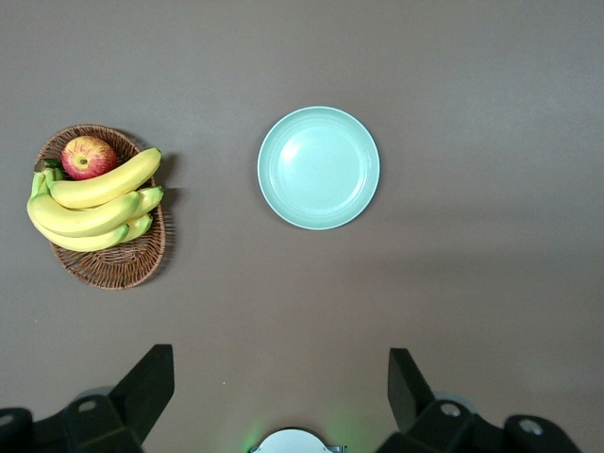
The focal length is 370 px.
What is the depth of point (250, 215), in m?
0.64
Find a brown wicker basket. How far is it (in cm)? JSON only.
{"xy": [123, 266], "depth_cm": 64.9}
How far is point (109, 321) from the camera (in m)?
0.68
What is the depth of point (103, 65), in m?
0.60
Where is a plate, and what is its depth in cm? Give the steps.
Location: (317, 158)
Edge pixels: (318, 107), (318, 229)
Size in pixels = 229 - 107 = 122 px
Real size ≈ 19.9 cm
Depth = focal length × real size / size in pixels = 370 × 19.9 / 122 = 60.4 cm
